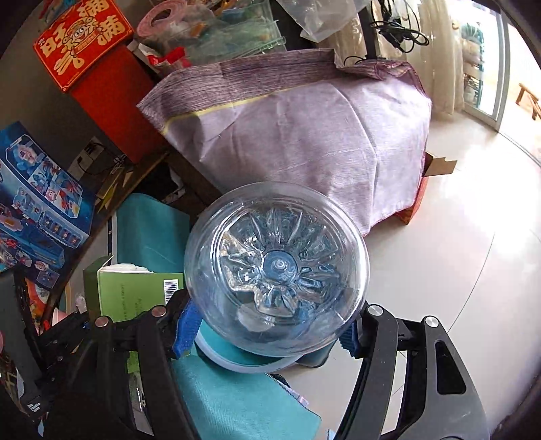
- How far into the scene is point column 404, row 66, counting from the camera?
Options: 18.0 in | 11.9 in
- 11.9 in
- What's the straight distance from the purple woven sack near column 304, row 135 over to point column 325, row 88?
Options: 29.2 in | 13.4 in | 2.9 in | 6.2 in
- 6.2 in
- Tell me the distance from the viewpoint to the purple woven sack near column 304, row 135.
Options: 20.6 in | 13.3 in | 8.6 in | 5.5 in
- 13.3 in
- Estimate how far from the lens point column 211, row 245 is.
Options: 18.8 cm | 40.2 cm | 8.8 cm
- 8.8 cm
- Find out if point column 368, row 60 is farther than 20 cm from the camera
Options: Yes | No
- Yes
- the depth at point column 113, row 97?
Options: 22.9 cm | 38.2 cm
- 38.2 cm
